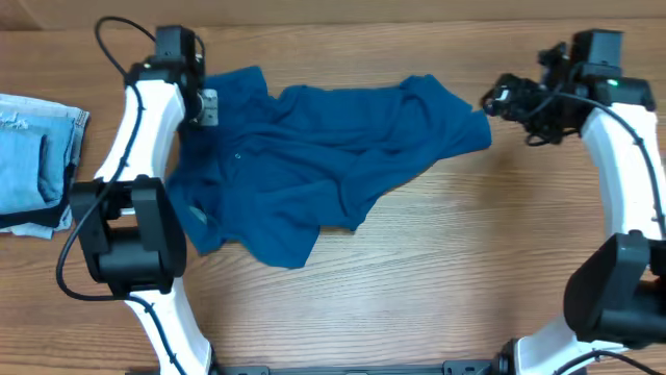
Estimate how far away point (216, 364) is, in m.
0.718
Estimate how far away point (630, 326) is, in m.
0.462
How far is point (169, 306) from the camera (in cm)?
56.3
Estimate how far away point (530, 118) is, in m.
0.721
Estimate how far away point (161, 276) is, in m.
0.521
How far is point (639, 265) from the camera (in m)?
0.428
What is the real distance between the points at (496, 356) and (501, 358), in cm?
1.6
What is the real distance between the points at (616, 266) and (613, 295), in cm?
3.4
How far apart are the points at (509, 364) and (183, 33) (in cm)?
69.0
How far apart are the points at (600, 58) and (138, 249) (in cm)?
60.7
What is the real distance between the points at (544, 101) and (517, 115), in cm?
4.5
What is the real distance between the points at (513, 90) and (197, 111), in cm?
49.9
